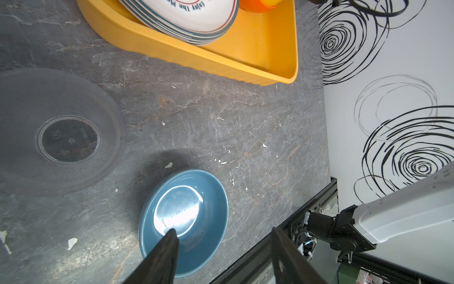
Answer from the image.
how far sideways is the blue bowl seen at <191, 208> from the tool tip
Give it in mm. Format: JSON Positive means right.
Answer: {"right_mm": -47}
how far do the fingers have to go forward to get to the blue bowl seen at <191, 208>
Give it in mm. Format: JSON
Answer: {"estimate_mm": 109}
